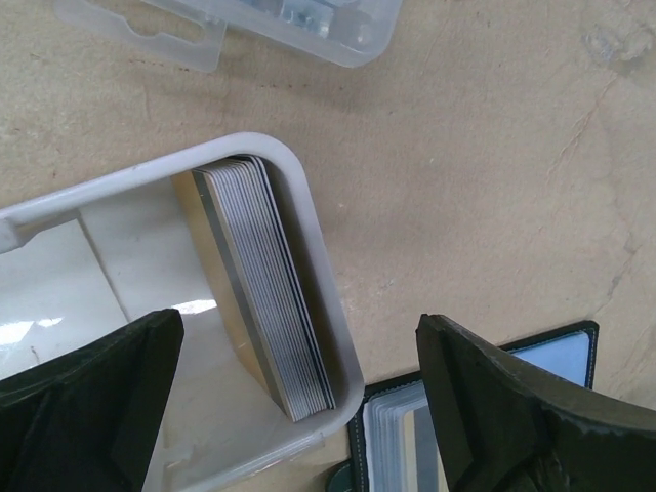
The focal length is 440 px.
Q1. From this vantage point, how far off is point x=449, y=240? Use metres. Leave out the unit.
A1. 0.21

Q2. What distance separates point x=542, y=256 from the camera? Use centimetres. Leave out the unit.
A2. 24

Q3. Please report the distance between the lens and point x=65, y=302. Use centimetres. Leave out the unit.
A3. 16

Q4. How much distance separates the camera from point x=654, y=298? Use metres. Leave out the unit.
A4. 0.28

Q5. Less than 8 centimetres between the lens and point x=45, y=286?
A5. No

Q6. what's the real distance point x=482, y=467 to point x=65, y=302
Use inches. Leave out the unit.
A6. 6

